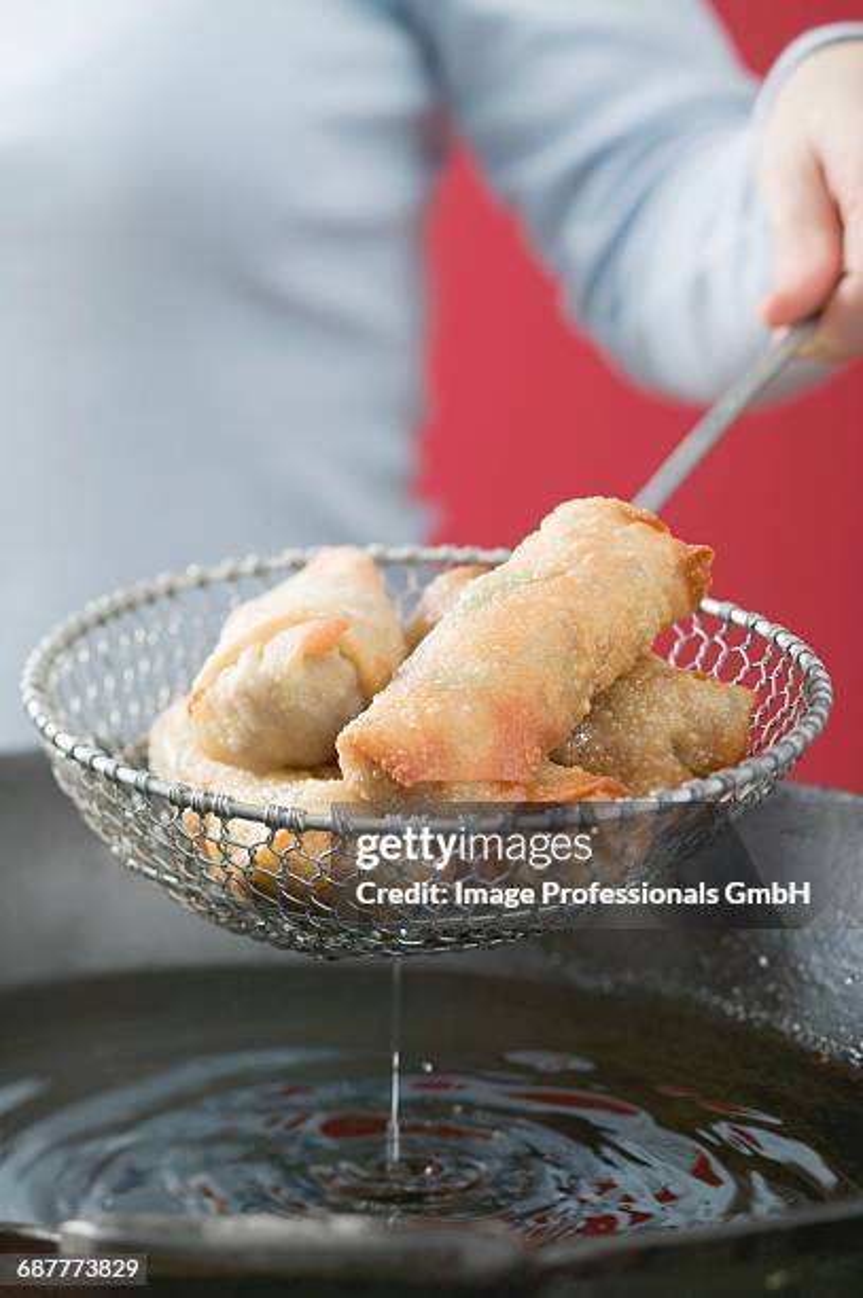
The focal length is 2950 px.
the deep-fried spring roll at (524, 652) span across: 40mm
